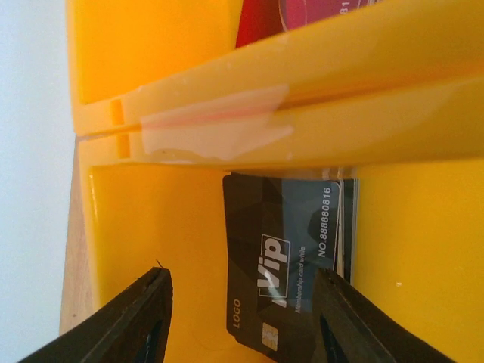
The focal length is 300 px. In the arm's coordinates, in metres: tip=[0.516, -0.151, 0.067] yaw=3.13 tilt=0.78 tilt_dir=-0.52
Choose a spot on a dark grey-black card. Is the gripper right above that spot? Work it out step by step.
Dark grey-black card: at (291, 253)
Where the gripper would land: (297, 256)
Gap right in the picture ≈ -0.003 m
Gap up in the picture ≈ 0.000 m
Picture right, in the arm's axes = (cos(yaw), sin(yaw)) = (cos(3.13), sin(3.13)) = (-1.000, 0.012)
Picture up, in the arm's axes = (-sin(yaw), cos(yaw)) = (-0.012, -1.000)
Move = gap right × picture right + gap up × picture up = -0.003 × (-1.000, 0.012) + 0.000 × (-0.012, -1.000) = (0.003, 0.000) m
Goal = tip + move = (0.516, -0.151) + (0.003, 0.000) = (0.519, -0.151) m
Distance to move = √(0.003² + 0.000²) = 0.003 m
Lined up (within 0.02 m)? 0.003 < 0.02, so yes
